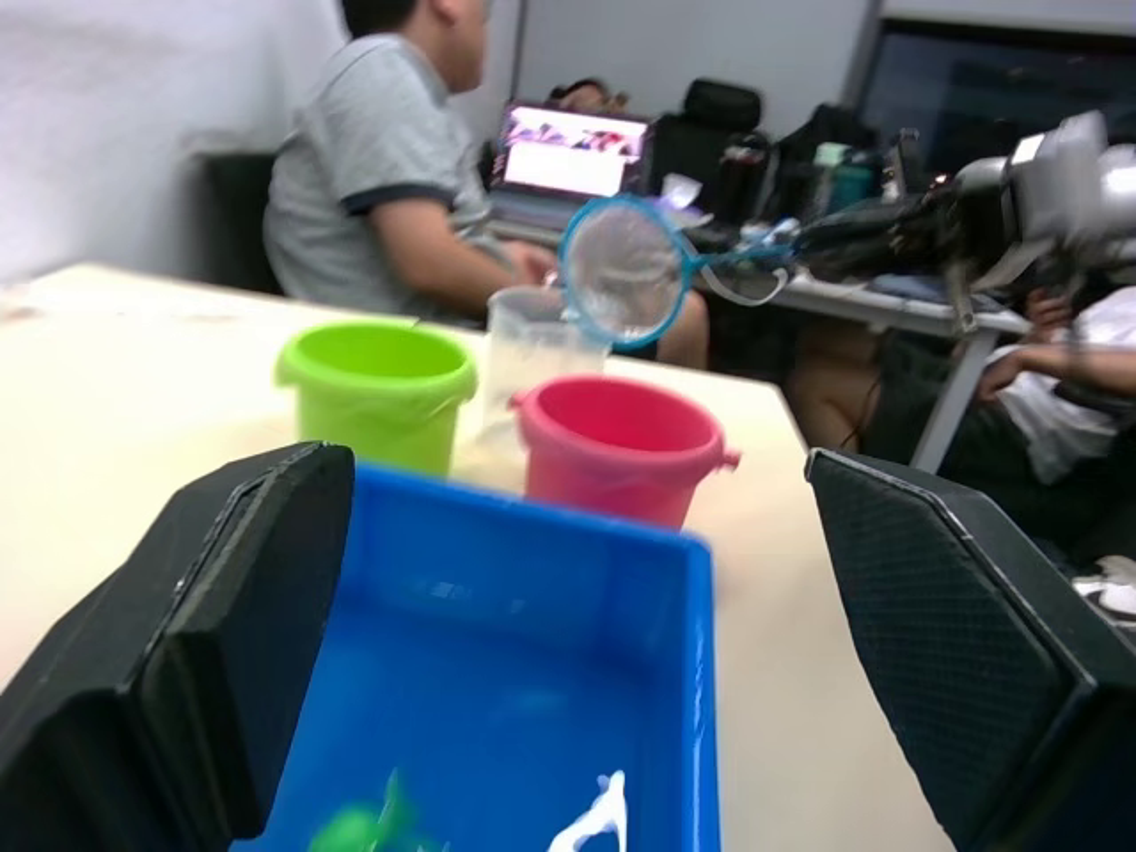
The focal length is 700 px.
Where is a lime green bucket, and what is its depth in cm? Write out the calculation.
Location: (384, 389)
Endpoints: (278, 369), (458, 409)
Span in pixels = √((458 − 278)² + (409 − 369)²) = 184 px
True span ≈ 10.4 cm
Depth = focal length × true span / span in pixels = 700 × 10.4 / 184 = 39.6 cm
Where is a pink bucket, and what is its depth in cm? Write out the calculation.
Location: (597, 453)
Endpoints: (520, 428), (719, 468)
Span in pixels = √((719 − 520)² + (468 − 428)²) = 203 px
True span ≈ 10.9 cm
Depth = focal length × true span / span in pixels = 700 × 10.9 / 203 = 37.6 cm
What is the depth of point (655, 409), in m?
0.43
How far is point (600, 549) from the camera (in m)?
0.31
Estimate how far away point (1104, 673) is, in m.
0.05
